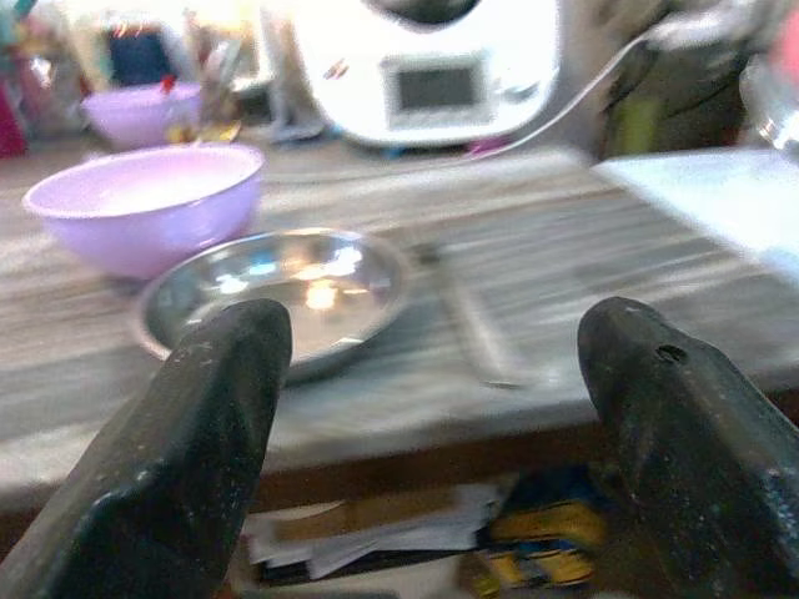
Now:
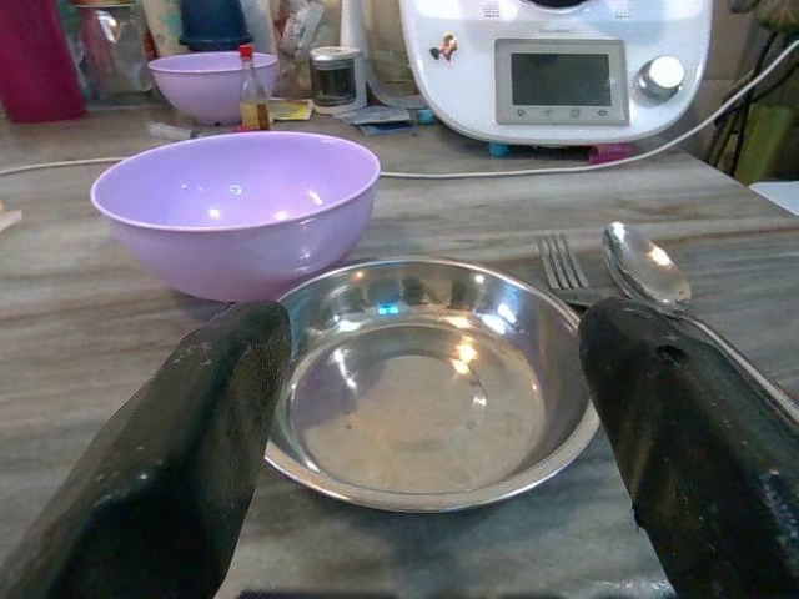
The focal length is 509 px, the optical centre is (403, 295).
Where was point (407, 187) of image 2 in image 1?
[309, 188]
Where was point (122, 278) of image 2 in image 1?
[61, 273]
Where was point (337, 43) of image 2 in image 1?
[255, 74]
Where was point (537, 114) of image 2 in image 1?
[419, 119]
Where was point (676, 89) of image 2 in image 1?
[530, 91]
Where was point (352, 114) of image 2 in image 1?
[273, 133]
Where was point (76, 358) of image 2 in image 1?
[23, 328]
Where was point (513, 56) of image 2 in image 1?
[396, 74]
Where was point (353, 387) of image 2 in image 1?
hidden
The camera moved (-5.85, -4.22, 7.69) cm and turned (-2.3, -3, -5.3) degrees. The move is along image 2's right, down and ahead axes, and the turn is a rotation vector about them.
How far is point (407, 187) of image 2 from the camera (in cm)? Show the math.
Match in image 1: (309, 188)
Lens distortion: small
With the camera's turn undone = (309, 188) rotated by (2.3, 3, 5.3) degrees = (347, 160)
Shift in x = 347 - 407 = -60 px
Pixels from centre = 347 - 403 = -56 px
Depth = (focal length × move right - pixels from centre × move ahead) / shift = (509 × (-5.85) - (-56) × 7.69) / (-60) = (-2977.65 - (-430.64)) / (-60) = -2547.01 / (-60) = 42.5 cm
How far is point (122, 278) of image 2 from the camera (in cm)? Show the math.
Match in image 1: (61, 273)
Lens distortion: small
With the camera's turn undone = (61, 273) rotated by (2.3, 3, 5.3) degrees = (101, 224)
Shift in y = 224 - 278 = -54 px
Pixels from centre = 224 - 295 = -71 px
Depth = (focal length × move down - pixels from centre × move ahead) / shift = (509 × (-4.22) - (-71) × 7.69) / (-54) = (-2147.98 - (-545.99)) / (-54) = -1601.99 / (-54) = 29.7 cm
